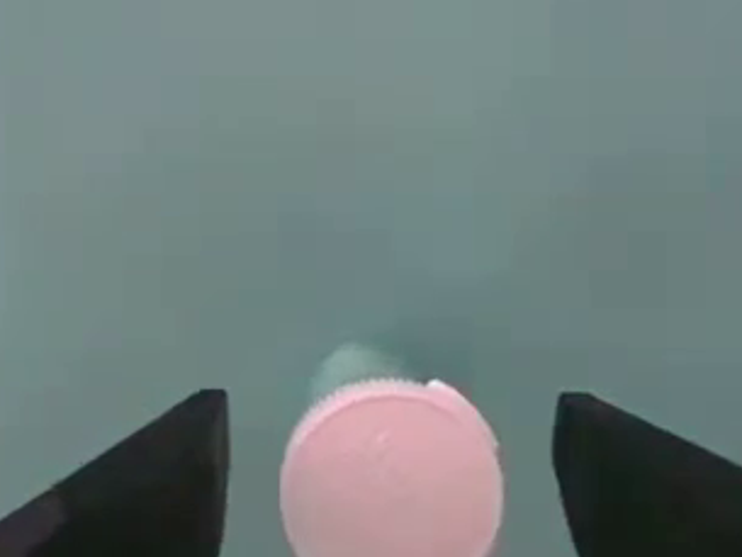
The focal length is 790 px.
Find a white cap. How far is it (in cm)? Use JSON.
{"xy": [388, 487], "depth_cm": 10.6}
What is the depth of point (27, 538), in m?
0.064
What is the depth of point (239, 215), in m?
0.164
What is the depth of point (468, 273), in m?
0.168
